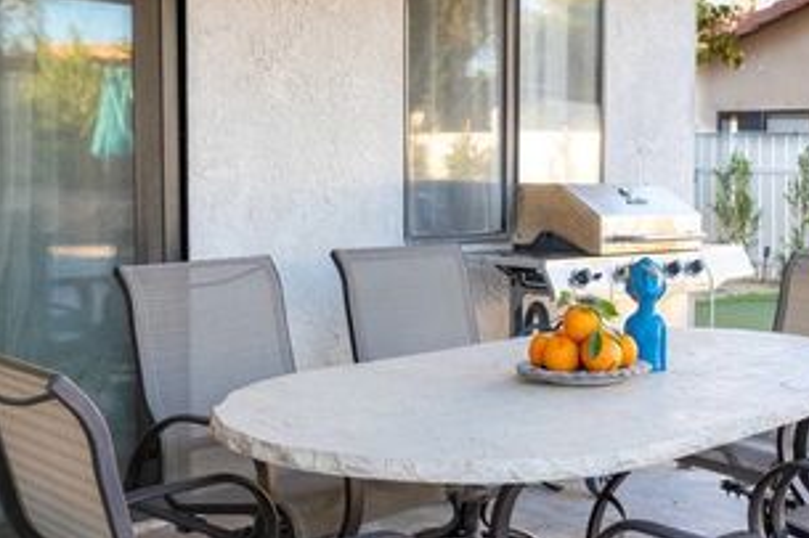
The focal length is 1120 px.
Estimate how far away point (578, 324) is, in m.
3.02
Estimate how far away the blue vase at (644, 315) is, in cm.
323.6
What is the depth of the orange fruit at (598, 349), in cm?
299.2
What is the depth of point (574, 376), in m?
2.97
